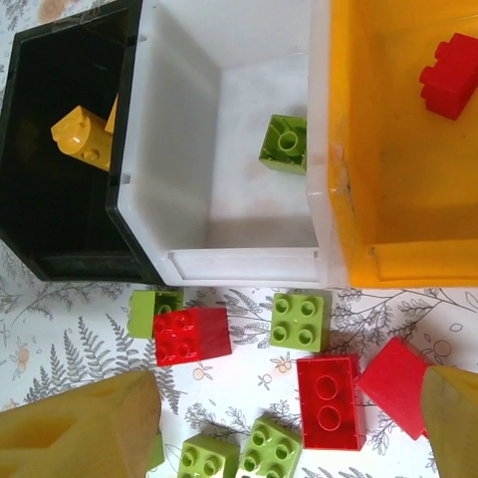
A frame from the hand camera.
Prompt: Relative to the red brick near (454, 74), is a rightward gripper move in the camera view a move toward or away from it?
Response: toward

Prompt: Reading the scene right to left like a line of text, which comes first, the red brick near (454, 74) or the green brick near (298, 319)?
Response: the red brick

Prompt: Should the camera swing left or right to bring the orange bin near (462, 265) toward the centre of the view?
Response: right

Prompt: Cropping in from just one edge, from which edge, bottom or top, would the green brick near (298, 319) survive longer than the red brick near (454, 74)?
Response: top

